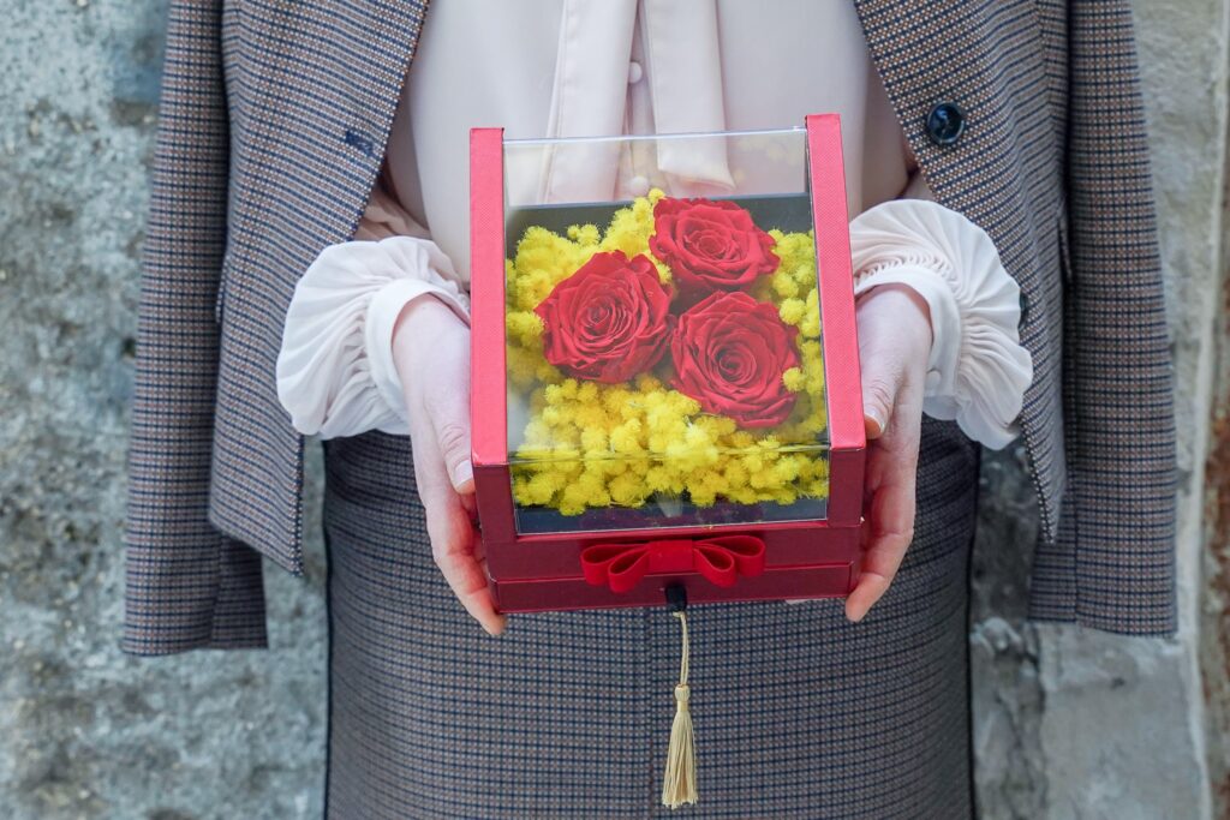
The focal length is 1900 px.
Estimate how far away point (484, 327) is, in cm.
79.7
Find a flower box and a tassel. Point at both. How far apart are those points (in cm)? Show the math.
Flower box: pixel (666, 369), depth ≈ 78.7 cm
Tassel: pixel (681, 736), depth ≈ 87.7 cm
Offset across the image ≈ 16.8 cm
Depth offset = 87.7 - 78.7 = 9.0 cm
Total distance = √(offset across the image² + depth offset²) = √(16.8² + 9.0²) = 19.1 cm
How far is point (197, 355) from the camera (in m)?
1.097
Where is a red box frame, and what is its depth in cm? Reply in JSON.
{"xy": [783, 543], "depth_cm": 81.9}
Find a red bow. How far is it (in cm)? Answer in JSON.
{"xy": [674, 560], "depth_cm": 81.4}
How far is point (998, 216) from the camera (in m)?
0.965
